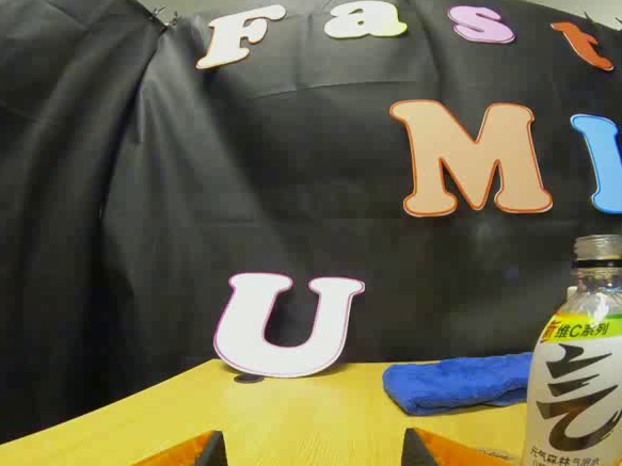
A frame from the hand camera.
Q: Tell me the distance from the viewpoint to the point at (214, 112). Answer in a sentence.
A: From the lens, the point at (214, 112) is about 87.9 centimeters away.
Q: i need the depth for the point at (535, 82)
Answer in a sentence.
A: Relative to the camera, the point at (535, 82) sits at a depth of 66.3 centimeters.
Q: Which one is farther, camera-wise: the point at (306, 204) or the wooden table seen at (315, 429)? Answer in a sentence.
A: When the point at (306, 204) and the wooden table seen at (315, 429) are compared by camera distance, the farther is the point at (306, 204).
